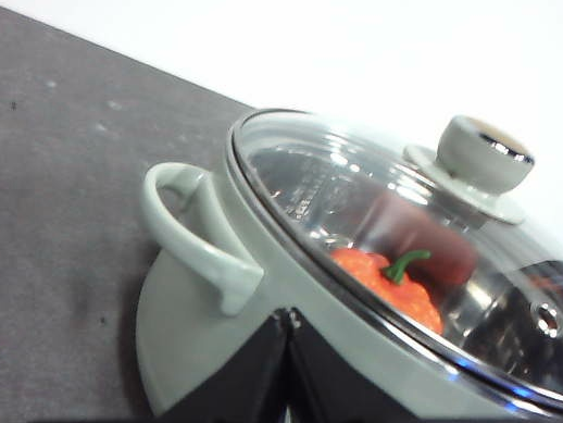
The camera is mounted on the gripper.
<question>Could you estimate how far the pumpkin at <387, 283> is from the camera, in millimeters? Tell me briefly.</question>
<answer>The depth of the pumpkin at <387, 283> is 273mm.</answer>
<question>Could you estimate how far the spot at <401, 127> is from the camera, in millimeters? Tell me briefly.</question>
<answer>The depth of the spot at <401, 127> is 943mm.</answer>
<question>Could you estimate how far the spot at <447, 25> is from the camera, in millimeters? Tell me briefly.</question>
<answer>The depth of the spot at <447, 25> is 829mm.</answer>
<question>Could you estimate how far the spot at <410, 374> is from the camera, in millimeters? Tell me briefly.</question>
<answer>The depth of the spot at <410, 374> is 168mm.</answer>
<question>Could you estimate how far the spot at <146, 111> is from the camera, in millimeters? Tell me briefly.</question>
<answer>The depth of the spot at <146, 111> is 585mm.</answer>
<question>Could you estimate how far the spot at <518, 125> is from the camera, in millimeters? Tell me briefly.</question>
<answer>The depth of the spot at <518, 125> is 1014mm.</answer>
